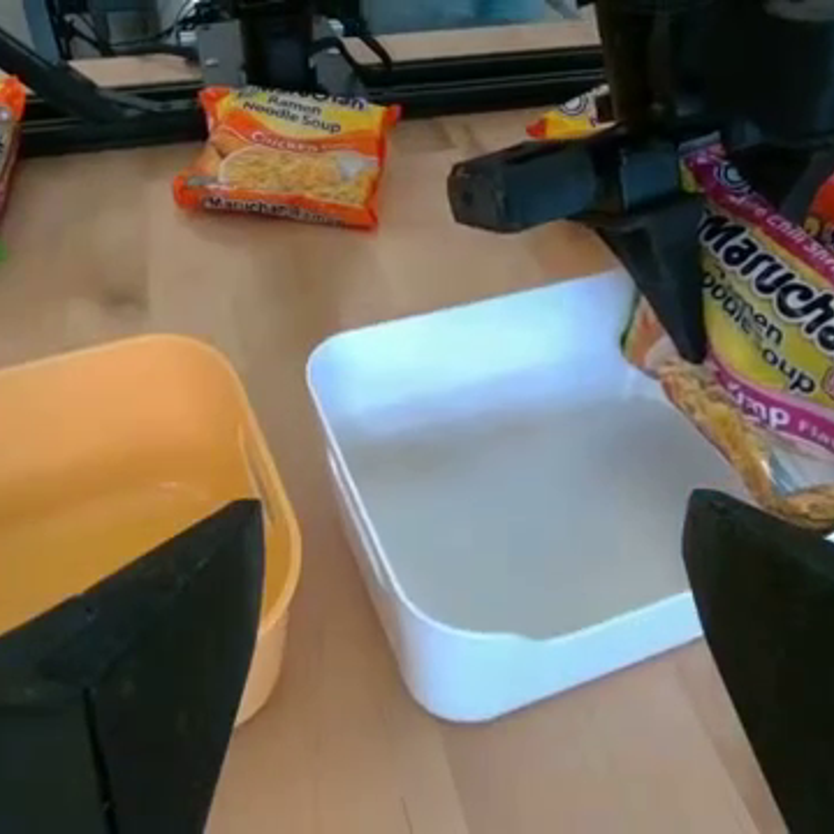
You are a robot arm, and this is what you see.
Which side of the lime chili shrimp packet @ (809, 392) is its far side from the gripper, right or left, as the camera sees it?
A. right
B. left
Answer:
A
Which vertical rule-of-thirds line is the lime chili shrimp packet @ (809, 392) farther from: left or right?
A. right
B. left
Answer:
B
